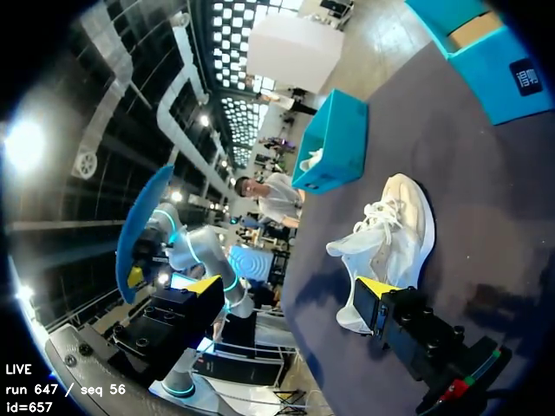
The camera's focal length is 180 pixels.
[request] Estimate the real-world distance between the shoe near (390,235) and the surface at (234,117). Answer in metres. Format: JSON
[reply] {"value_m": 8.06}
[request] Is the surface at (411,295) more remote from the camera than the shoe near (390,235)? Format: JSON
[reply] {"value": false}
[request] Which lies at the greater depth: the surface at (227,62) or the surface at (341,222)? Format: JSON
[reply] {"value": "surface at (227,62)"}
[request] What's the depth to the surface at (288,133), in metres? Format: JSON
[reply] {"value_m": 6.96}
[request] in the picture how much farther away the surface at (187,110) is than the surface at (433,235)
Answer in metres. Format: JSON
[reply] {"value_m": 4.85}
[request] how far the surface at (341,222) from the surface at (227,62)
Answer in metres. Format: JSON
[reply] {"value_m": 6.93}
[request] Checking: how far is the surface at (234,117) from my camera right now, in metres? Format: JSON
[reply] {"value_m": 6.72}
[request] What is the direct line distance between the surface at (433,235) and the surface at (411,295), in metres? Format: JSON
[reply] {"value_m": 0.23}
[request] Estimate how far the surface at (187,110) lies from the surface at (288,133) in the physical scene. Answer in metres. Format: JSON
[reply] {"value_m": 4.10}
